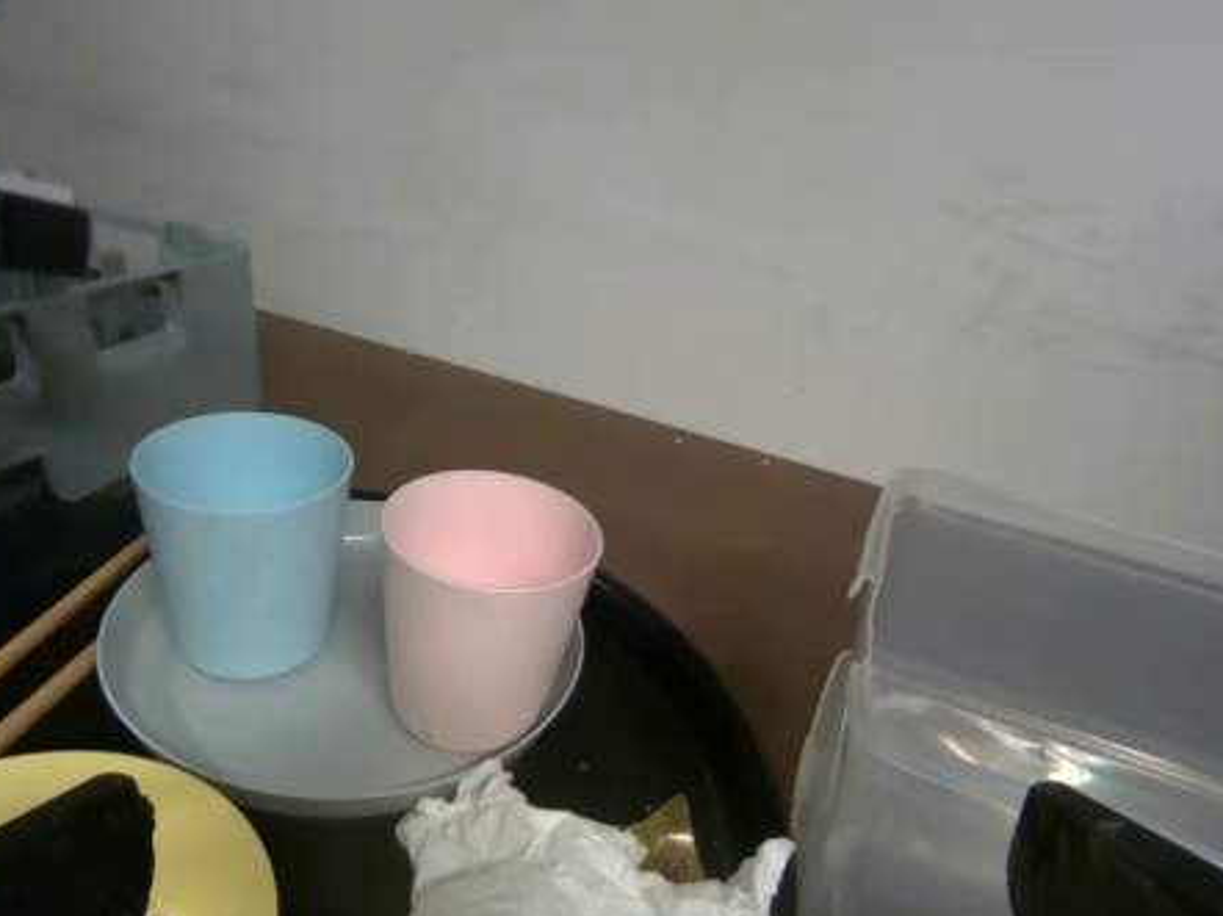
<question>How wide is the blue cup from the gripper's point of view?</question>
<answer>6.4cm</answer>
